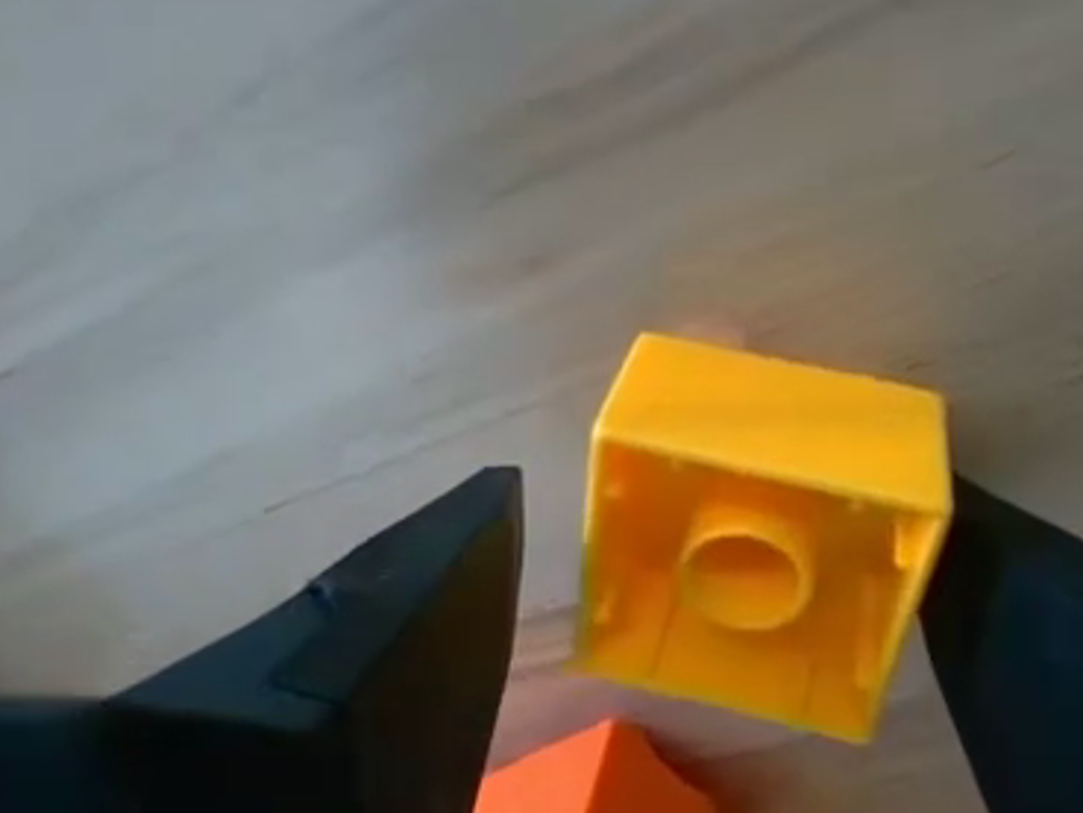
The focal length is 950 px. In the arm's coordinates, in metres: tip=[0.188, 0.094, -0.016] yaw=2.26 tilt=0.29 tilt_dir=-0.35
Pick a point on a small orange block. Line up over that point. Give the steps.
Small orange block: pixel (767, 462)
Where the gripper would land: (734, 518)
Error right in the picture ≈ 0.005 m
Error up in the picture ≈ 0.020 m
Picture right, in the arm's axes = (cos(yaw), sin(yaw)) = (cos(2.26), sin(2.26)) = (-0.636, 0.772)
Picture up, in the arm's axes = (-sin(yaw), cos(yaw)) = (-0.772, -0.636)
Move = error right · picture right + error up · picture up = 0.005 · (-0.636, 0.772) + 0.020 · (-0.772, -0.636) = (-0.019, -0.009) m
Target = tip + move = (0.188, 0.094) + (-0.019, -0.009) = (0.169, 0.085) m
Length of the move = √((-0.019)² + (-0.009)²) = 0.021 m
Already lined up (within 0.02 m)? 0.021 ≥ 0.02, so no
